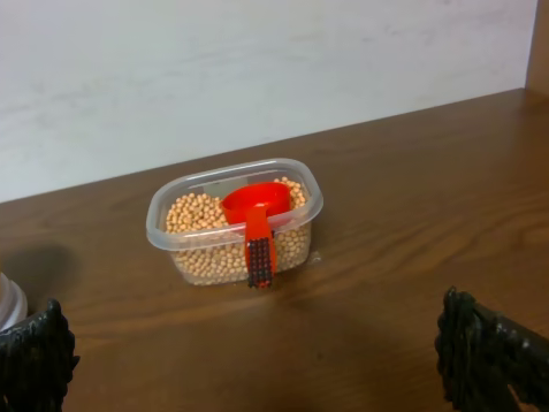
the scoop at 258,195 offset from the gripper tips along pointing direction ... 10.4 inches
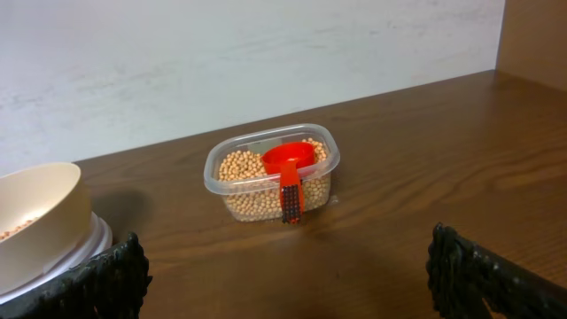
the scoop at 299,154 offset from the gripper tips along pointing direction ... 10.2 inches
